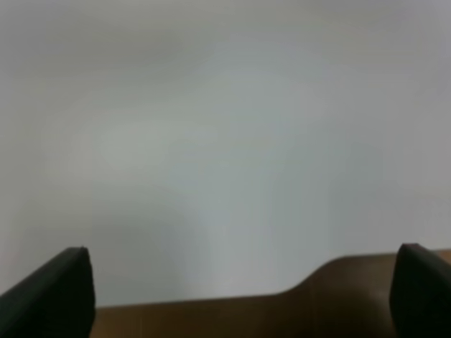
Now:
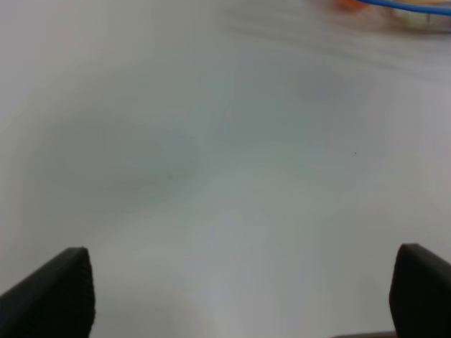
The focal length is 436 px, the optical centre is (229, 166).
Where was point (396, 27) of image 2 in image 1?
out of view
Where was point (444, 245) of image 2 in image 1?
out of view
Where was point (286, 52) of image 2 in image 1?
out of view
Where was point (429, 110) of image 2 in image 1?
out of view
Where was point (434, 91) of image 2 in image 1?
out of view
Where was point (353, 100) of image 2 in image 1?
out of view
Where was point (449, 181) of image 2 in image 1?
out of view
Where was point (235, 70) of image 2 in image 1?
out of view
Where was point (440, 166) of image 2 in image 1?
out of view
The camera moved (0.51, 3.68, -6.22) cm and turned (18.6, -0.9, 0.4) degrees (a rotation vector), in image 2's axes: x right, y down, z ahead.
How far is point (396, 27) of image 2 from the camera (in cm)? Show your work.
Same point in image 1: out of view, so can't triangulate
Depth: about 50.6 cm
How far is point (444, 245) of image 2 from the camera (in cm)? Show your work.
Same point in image 1: out of view, so can't triangulate
Depth: about 34.2 cm
